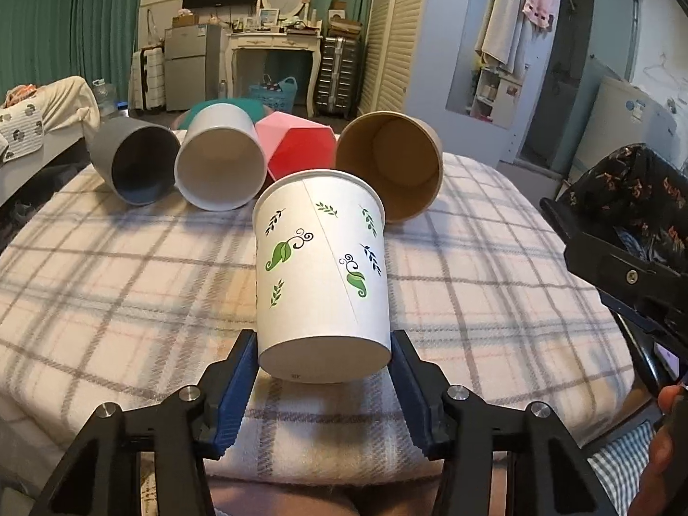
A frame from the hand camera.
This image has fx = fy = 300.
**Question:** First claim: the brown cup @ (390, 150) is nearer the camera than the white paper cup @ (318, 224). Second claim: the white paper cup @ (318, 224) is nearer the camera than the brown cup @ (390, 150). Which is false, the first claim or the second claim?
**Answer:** The first claim

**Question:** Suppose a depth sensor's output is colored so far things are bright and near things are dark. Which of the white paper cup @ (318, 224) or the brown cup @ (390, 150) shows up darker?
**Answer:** The white paper cup

